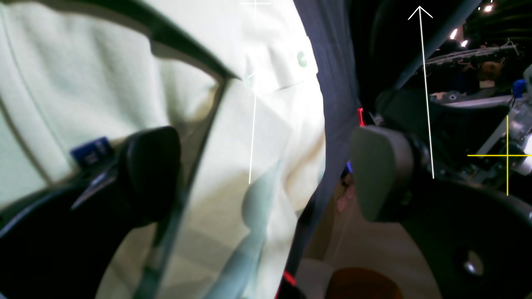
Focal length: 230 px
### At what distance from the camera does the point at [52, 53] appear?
Estimated at 0.08 metres.

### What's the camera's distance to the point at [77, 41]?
0.08 metres.

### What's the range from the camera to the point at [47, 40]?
Roughly 0.07 metres.

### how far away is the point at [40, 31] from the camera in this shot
0.07 metres, roughly.

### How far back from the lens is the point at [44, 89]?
It's roughly 0.07 metres from the lens.

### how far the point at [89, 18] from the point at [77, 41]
roughly 0.01 metres

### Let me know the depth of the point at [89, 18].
The camera is 0.08 metres from the point at [89, 18].

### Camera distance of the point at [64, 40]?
Somewhere near 0.08 metres.

